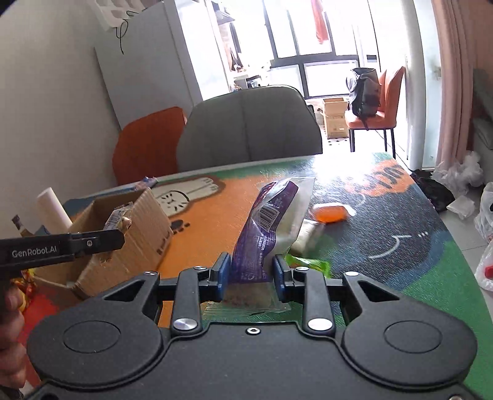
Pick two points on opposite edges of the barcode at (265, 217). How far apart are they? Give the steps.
Physical size ≈ 1.4 cm
Edges: (260, 226), (271, 207)
Apparent size = sqrt((271 - 260)^2 + (226 - 207)^2) = 22 px
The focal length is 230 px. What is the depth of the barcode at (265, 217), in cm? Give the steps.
Distance = focal length * physical size / apparent size = 230 * 1.4 / 22 = 14.6 cm
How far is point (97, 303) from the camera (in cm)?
5.7
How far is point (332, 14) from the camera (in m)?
2.139
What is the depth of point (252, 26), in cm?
244.0
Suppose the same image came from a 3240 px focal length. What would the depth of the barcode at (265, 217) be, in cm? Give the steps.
Distance = focal length * physical size / apparent size = 3240 * 1.4 / 22 = 206.2 cm
